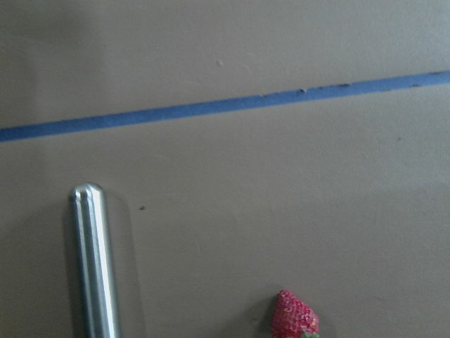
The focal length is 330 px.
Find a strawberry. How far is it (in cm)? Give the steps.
Pixel: (294, 320)
Endpoints: (274, 314), (316, 314)
Span in pixels = 316 - 274 = 42 px
Actual span ≈ 2.7 cm
Distance from the camera = focal length · actual span / span in pixels = 330 · 2.7 / 42 = 21.2 cm
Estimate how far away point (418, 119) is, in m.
0.250
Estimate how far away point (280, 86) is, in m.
0.247
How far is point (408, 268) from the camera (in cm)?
24.2
